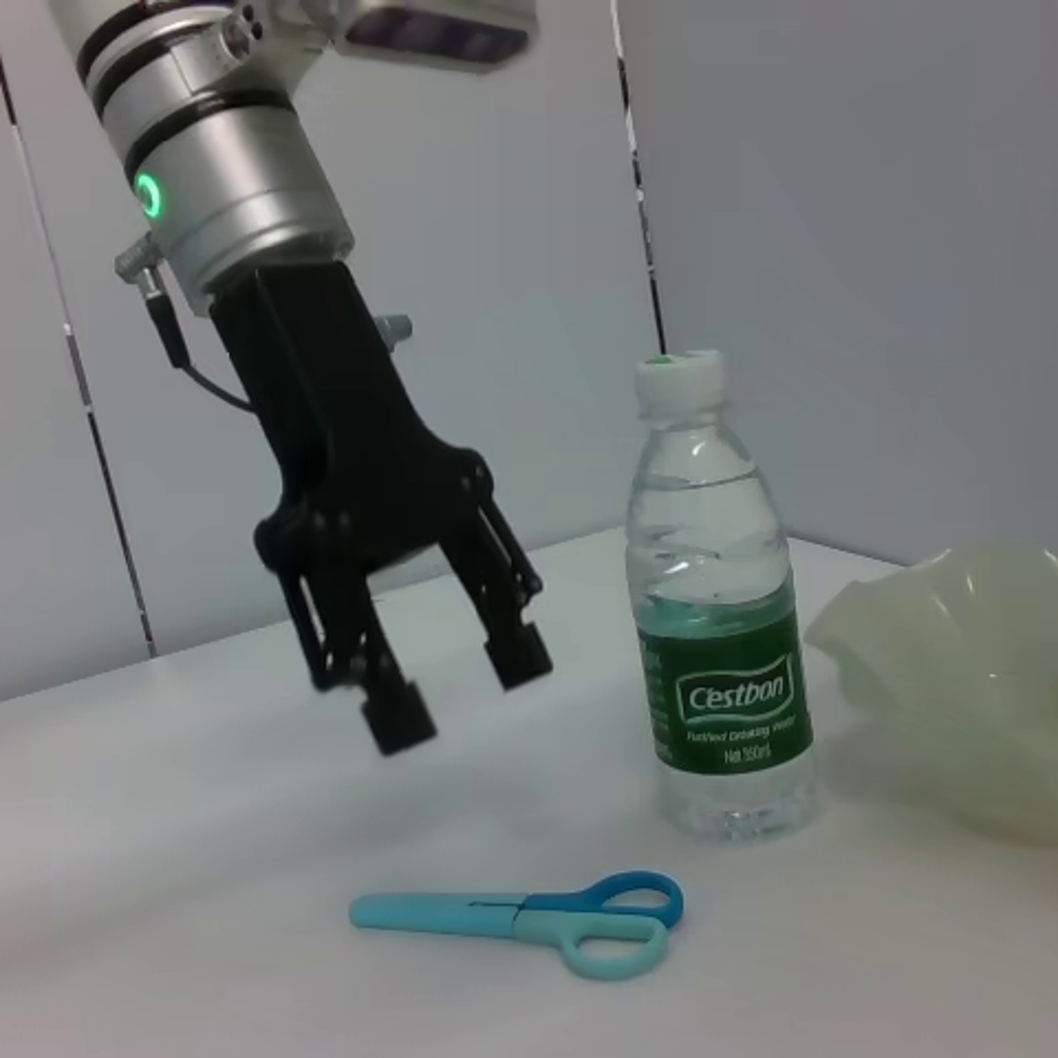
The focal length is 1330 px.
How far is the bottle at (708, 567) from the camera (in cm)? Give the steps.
True span ≈ 17.9 cm
Edges: (678, 357), (747, 839)
Span in pixels = √((747 − 678)² + (839 − 357)²) = 487 px
Depth = focal length × true span / span in pixels = 1330 × 17.9 / 487 = 48.9 cm
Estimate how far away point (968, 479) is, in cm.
71.3
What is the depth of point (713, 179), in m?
0.863
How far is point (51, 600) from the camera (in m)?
0.853
